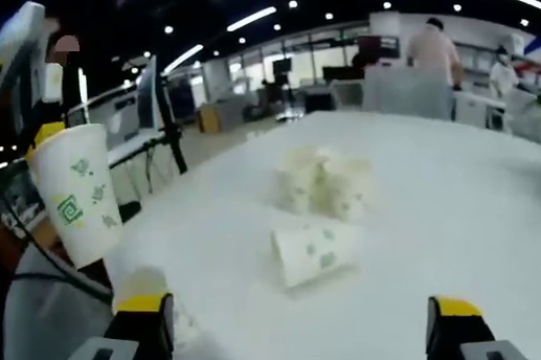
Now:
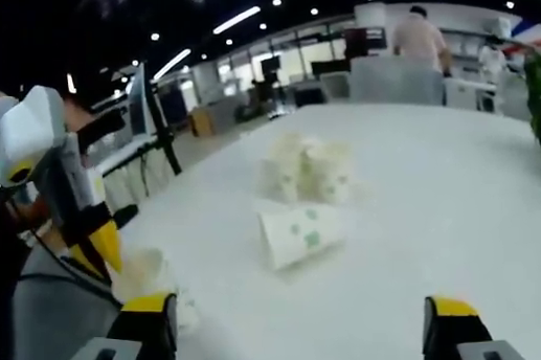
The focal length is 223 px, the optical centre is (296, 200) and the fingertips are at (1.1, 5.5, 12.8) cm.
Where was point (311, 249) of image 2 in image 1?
[325, 269]
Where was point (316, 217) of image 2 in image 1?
[333, 237]
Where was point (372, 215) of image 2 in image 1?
[385, 234]
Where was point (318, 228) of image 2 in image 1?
[334, 249]
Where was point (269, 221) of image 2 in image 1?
[284, 240]
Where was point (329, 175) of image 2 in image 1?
[344, 191]
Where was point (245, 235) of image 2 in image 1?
[253, 247]
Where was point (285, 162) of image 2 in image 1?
[298, 175]
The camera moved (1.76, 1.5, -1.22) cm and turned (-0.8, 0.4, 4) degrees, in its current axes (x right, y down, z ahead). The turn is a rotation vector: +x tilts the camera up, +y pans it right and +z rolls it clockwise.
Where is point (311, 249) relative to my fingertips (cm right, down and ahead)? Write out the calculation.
Match in image 1: (325, 269)
Lens distortion: too large to triangulate
Estimated depth ≈ 24.4 cm
Right of the camera = (x - centre x) * depth / focal length = (311 - 296) * 24.4 / 223 = 1.6 cm
Down from the camera = (y - centre y) * depth / focal length = (249 - 200) * 24.4 / 223 = 5.4 cm
Offset = (right, down, depth) - fingertips = (1.6, 5.4, 24.4) - (1.1, 5.5, 12.8) = (0.5, -0.1, 11.6) cm
Between the fingers? no
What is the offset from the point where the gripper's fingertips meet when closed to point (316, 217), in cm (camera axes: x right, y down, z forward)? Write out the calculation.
Match in image 1: (333, 237)
Lens distortion: small
Without the rotation = (333, 237) rotated by (0.8, -0.4, -4) degrees = (334, 231)
Shift in x = 334 - 316 = 18 px
Pixels from centre = 334 - 296 = 38 px
Depth = (focal length * move right - pixels from centre * move ahead) / shift = (223 * 1.76 - 38 * (-1.22)) / 18 = (392.48 - (-46.36)) / 18 = 438.84 / 18 = 24.4 cm
Right of the camera = (x - centre x) * depth / focal length = (316 - 296) * 24.4 / 223 = 2.2 cm
Down from the camera = (y - centre y) * depth / focal length = (217 - 200) * 24.4 / 223 = 1.9 cm
Offset = (right, down, depth) - fingertips = (2.2, 1.9, 24.4) - (1.1, 5.5, 12.8) = (1.1, -3.6, 11.6) cm
Between the fingers? no
